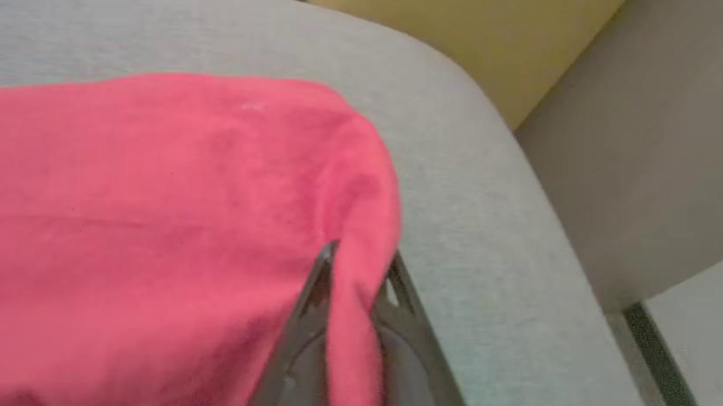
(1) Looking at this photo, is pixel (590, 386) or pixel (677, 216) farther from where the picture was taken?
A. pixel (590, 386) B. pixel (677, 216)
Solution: B
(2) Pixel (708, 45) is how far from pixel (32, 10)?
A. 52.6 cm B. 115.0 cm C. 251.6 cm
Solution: A
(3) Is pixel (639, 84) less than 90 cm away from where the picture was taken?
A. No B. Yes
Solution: B
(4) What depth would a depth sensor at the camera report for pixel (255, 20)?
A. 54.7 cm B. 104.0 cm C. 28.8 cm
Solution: C
